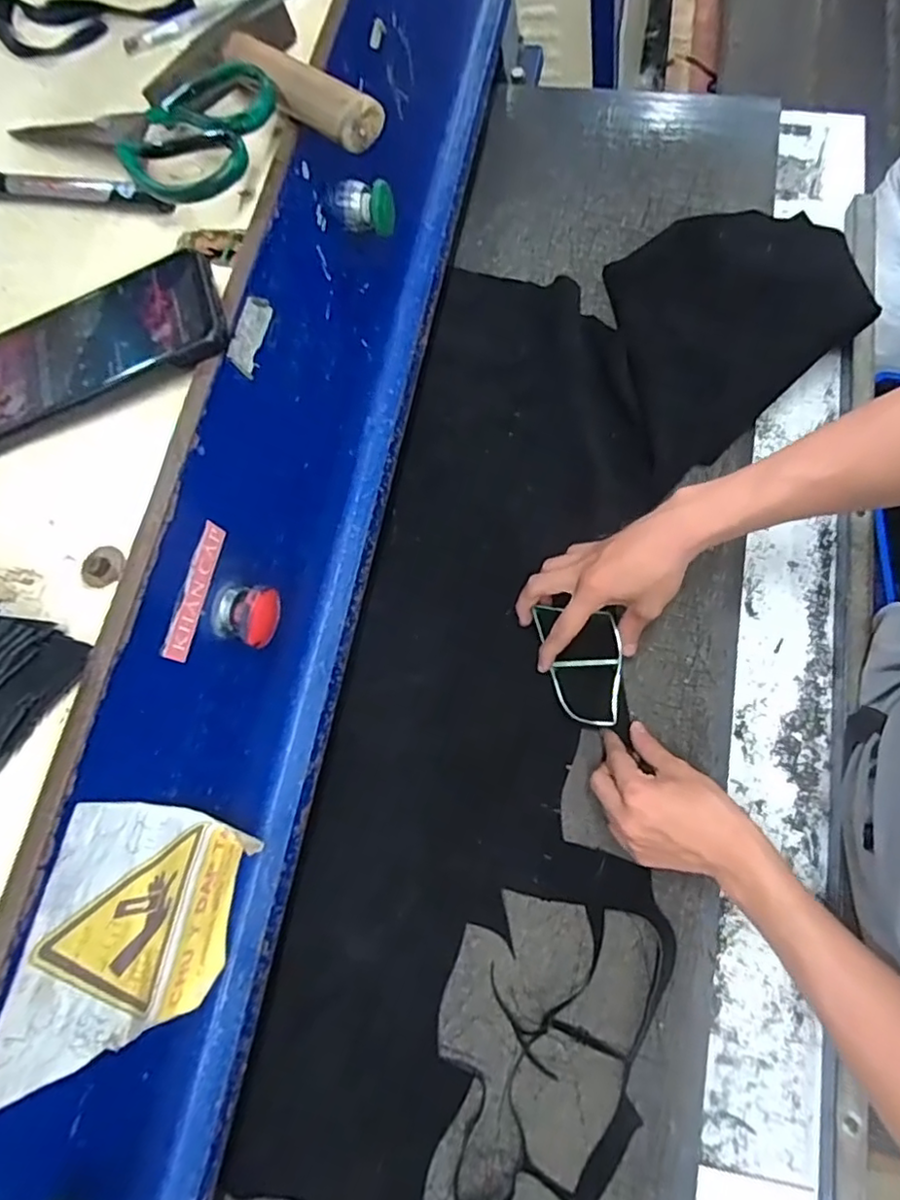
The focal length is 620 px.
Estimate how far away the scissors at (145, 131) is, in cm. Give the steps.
Edge pixels: (21, 141), (255, 67)
Actual size across the line of sight ≈ 15.5 cm
Apparent size = √((255 - 21)² + (141 - 67)²) = 245 px
Depth = focal length × actual size / apparent size = 620 × 15.5 / 245 = 39.2 cm
